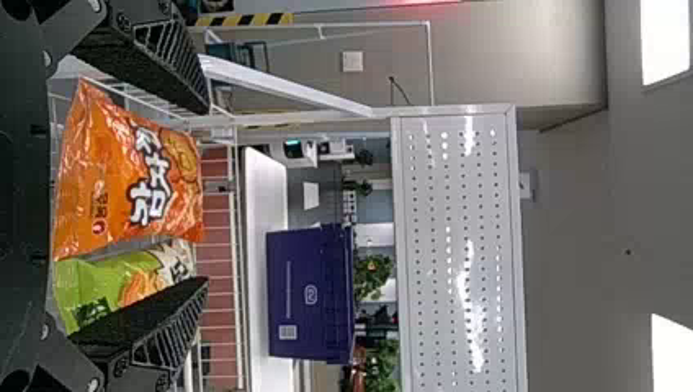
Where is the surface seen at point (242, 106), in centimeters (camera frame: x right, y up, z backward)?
(-66.4, 56.1, -225.9)

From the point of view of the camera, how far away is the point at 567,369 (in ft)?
8.56

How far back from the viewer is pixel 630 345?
1.99 m

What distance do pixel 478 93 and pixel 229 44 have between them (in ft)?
4.77

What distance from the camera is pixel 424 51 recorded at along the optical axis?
2183 mm

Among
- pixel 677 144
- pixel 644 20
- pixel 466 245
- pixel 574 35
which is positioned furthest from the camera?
pixel 574 35

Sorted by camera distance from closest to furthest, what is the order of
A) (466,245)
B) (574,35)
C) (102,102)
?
(102,102)
(466,245)
(574,35)

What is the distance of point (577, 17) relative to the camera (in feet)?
6.96

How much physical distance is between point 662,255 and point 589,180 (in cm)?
68.6

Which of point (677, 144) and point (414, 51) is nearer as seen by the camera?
point (677, 144)

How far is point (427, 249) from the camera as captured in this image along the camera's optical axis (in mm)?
550

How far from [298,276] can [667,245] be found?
181.1cm

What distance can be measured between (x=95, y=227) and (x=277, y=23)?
7.354 feet

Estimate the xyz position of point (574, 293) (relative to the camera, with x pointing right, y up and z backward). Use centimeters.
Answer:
(163.4, -70.8, -251.6)

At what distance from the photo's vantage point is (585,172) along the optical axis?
2354 mm

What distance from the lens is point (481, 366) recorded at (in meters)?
0.55

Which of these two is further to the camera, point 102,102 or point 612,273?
point 612,273

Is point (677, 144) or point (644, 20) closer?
point (677, 144)

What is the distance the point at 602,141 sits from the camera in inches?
85.75

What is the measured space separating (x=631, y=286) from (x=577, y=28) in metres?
1.55

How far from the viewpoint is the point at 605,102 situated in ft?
6.93

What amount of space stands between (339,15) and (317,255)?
5.337 feet

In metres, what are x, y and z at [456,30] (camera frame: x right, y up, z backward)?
(0.677, 1.013, -2.165)
